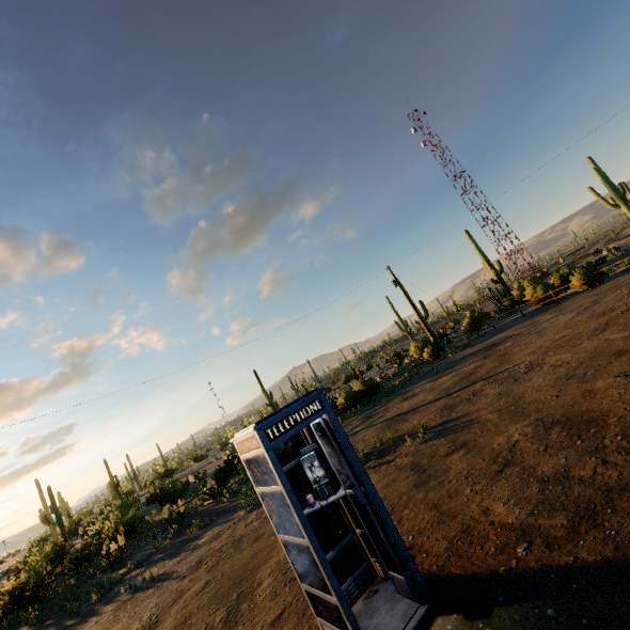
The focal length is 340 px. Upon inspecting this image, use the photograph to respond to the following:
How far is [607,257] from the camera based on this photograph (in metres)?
32.8

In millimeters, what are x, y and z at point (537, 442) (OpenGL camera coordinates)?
(3992, -2291, -6067)

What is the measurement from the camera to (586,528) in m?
3.72

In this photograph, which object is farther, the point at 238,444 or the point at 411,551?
the point at 411,551

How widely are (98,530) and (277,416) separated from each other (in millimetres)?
27069

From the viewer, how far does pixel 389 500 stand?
23.3 feet

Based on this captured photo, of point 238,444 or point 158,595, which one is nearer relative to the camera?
point 238,444

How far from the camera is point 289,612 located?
209 inches

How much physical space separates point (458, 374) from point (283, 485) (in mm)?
14549

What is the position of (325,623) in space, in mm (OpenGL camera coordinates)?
(121, -3482, -3953)

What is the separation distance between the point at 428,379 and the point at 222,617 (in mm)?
15594

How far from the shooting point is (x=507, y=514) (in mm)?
4625

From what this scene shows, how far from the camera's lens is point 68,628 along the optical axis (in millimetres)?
10509

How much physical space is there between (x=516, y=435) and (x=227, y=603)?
6420 mm

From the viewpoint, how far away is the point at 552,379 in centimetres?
848

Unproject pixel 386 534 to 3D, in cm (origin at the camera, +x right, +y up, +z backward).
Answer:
(84, -258, -406)

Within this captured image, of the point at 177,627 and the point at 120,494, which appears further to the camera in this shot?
the point at 120,494

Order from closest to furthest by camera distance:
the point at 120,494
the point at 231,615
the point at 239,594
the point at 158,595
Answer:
the point at 231,615, the point at 239,594, the point at 158,595, the point at 120,494

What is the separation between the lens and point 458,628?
346 cm

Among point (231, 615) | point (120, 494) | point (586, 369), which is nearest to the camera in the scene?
point (231, 615)

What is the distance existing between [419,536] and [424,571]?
893 mm

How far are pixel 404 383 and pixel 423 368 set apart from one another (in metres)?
3.16

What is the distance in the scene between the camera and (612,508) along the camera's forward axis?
3.79m
